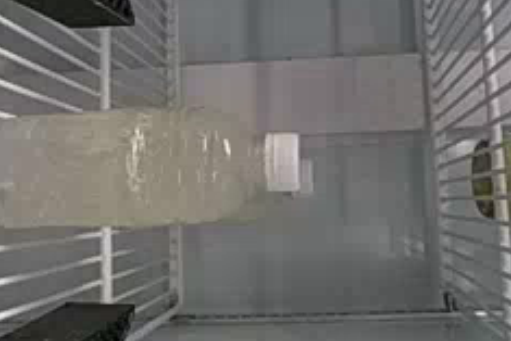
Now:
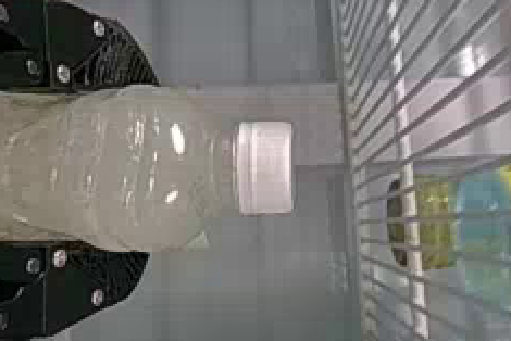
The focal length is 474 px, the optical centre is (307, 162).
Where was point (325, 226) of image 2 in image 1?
[405, 188]
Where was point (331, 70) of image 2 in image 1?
[412, 42]
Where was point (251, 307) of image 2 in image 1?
[337, 258]
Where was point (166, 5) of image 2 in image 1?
out of view
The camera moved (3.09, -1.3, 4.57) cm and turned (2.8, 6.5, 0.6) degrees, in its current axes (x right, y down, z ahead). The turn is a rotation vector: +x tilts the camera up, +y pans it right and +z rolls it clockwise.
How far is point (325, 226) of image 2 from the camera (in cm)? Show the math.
In image 1: (405, 188)
Lens distortion: small
With the camera's turn undone = (405, 188) rotated by (-2.8, -6.5, -0.6) degrees = (351, 210)
Parallax in x = 351 − 325 = 26 px
Pixels from centre = 351 − 307 = 44 px
Depth = (focal length × move right − pixels from centre × move ahead) / parallax = (474 × 3.09 − 44 × 4.57) / 26 = (1464.66 − 201.08) / 26 = 1263.58 / 26 = 48.6 cm
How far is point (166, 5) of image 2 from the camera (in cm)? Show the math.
In image 1: out of view, so can't triangulate
Estimated depth ≈ 49.9 cm
